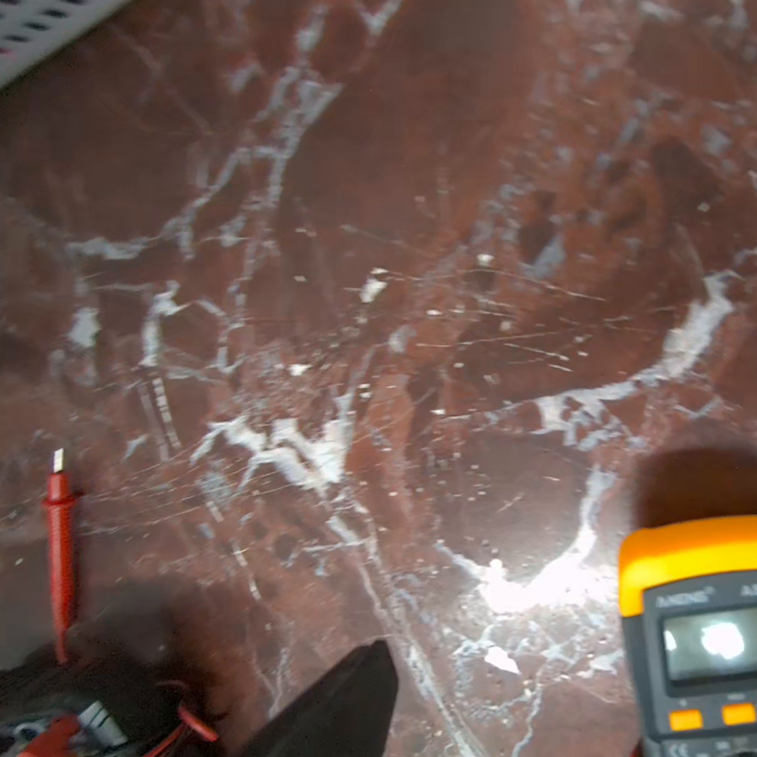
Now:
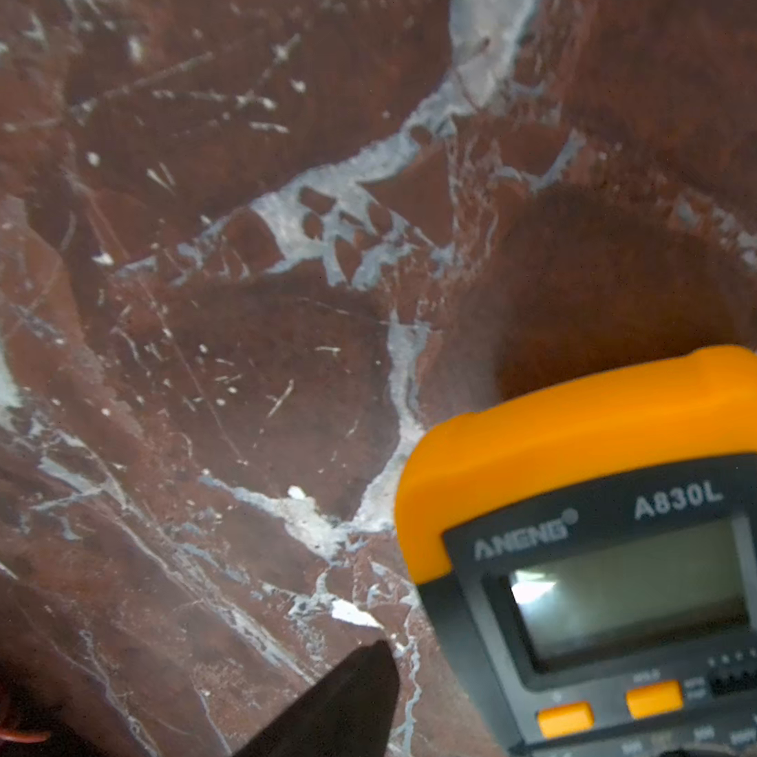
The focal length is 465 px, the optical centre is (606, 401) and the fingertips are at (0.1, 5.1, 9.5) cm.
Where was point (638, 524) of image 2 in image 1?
[743, 600]
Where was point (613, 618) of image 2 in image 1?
[721, 658]
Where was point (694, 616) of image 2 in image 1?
out of view
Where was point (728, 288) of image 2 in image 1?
out of view
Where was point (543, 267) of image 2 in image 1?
[688, 455]
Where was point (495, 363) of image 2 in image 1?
[649, 501]
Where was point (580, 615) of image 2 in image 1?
[703, 652]
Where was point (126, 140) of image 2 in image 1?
[481, 360]
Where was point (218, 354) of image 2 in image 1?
[483, 471]
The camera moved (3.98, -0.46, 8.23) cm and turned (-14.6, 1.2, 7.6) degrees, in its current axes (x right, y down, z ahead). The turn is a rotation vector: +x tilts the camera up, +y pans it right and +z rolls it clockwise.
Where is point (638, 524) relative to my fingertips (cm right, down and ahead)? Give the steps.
Same point in image 1: (743, 600)
Lens distortion: small
Without the rotation = (743, 600) rotated by (14.6, -1.2, -7.6) degrees = (740, 453)
Parallax in x = 740 − 638 = 102 px
Pixels from centre = 740 − 606 = 134 px
Depth = (focal length × move right − pixels from centre × move ahead) / parallax = (465 × 3.98 − 134 × 8.23) / 102 = (1850.7 − 1102.82) / 102 = 747.88 / 102 = 7.3 cm
Right of the camera = (x − centre x) × depth / focal length = (638 − 606) × 7.3 / 465 = 0.5 cm
Down from the camera = (y − centre y) × depth / focal length = (524 − 401) × 7.3 / 465 = 1.9 cm
From the fingertips = (right, down, depth) − fingertips = (0.5, 1.9, 7.3) − (0.1, 5.1, 9.5) = (0.4, -3.2, -2.2) cm
Between the fingers? no
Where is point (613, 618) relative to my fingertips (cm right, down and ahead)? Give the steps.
Same point in image 1: (721, 658)
Lens distortion: small, but non-square pixels can throw off triangulation
Estimated depth ≈ 8.4 cm
Right of the camera ≈ 0.1 cm
Down from the camera ≈ 3.7 cm
From the fingertips = (right, down, depth) − fingertips = (0.1, 3.7, 8.4) − (0.1, 5.1, 9.5) = (0.0, -1.4, -1.1) cm
Between the fingers? maybe
